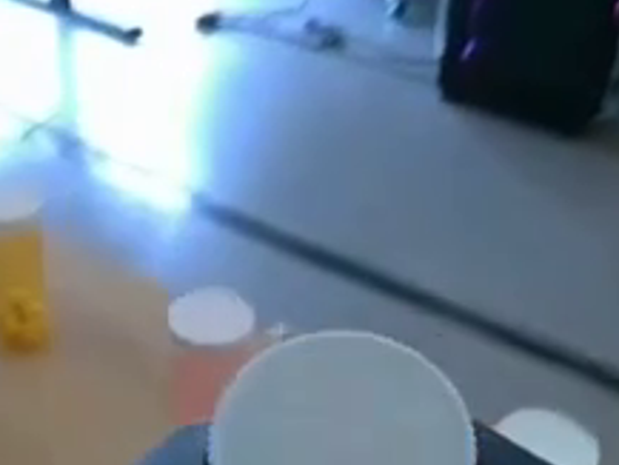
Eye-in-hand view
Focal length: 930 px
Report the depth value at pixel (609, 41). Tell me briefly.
About 2.78 metres.
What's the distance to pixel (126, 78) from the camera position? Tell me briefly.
Looks like 2.96 metres.
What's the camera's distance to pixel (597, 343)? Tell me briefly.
Approximately 1.98 metres.
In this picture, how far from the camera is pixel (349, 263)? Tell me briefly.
2.17 metres or so.
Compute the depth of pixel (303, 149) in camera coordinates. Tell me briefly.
About 2.63 metres.
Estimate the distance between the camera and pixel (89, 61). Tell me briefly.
Around 3.04 metres.
